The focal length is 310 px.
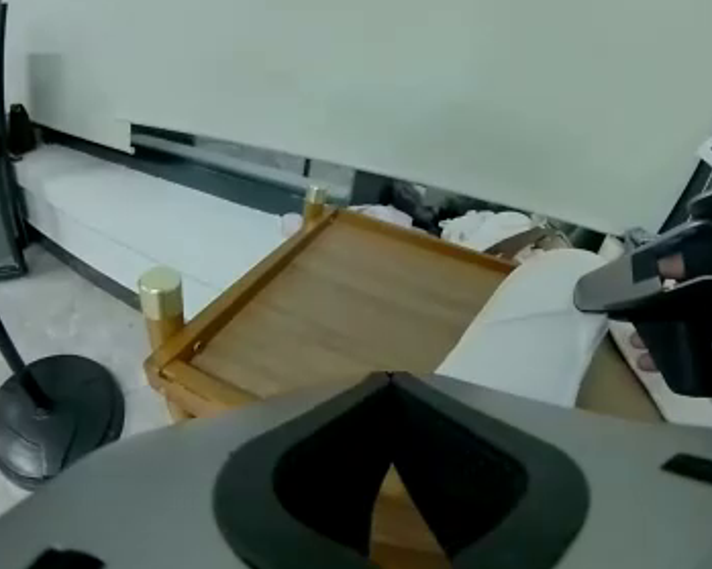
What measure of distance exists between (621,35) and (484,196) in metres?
0.516

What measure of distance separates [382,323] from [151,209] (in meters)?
0.988

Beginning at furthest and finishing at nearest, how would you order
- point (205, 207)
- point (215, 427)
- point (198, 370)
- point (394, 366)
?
point (205, 207) > point (394, 366) > point (198, 370) > point (215, 427)

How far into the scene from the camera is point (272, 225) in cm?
93.7

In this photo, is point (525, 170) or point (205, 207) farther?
point (205, 207)

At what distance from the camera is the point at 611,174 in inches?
23.15

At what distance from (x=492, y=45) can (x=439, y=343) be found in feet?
2.113

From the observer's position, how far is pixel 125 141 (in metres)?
0.888

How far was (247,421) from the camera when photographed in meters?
0.082

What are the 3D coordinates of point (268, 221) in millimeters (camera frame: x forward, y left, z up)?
(946, 278, 193)

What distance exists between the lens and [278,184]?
3.436ft

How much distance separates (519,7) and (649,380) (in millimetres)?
713

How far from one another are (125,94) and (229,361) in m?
1.073

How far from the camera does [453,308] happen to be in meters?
0.289

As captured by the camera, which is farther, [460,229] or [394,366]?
[460,229]

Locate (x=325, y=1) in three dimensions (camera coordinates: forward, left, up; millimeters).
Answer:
(511, 87, 623)

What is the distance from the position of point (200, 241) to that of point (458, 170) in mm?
735

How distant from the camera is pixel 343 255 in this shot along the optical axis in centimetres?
32.0

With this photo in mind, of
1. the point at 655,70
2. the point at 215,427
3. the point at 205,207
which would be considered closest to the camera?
the point at 215,427

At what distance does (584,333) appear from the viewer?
17.6cm

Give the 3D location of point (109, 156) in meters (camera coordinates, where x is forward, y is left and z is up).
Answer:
(1.048, 1.048, 0.483)

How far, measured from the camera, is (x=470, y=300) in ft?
1.001

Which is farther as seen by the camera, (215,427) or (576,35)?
(576,35)
